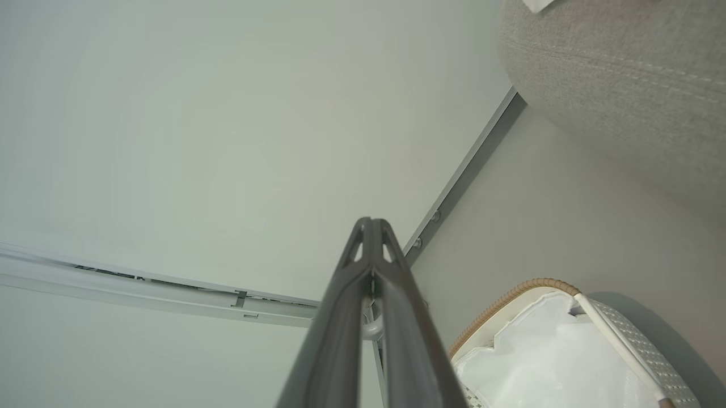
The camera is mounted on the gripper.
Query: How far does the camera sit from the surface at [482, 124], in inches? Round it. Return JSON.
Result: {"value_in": 26}
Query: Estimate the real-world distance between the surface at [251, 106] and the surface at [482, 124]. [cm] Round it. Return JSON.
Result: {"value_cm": 51}
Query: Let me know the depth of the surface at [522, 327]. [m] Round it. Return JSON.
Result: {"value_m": 0.42}
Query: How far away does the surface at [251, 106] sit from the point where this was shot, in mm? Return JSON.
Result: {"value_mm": 560}
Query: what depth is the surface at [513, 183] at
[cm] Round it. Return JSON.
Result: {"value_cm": 63}
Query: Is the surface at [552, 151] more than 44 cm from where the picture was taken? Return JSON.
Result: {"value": true}
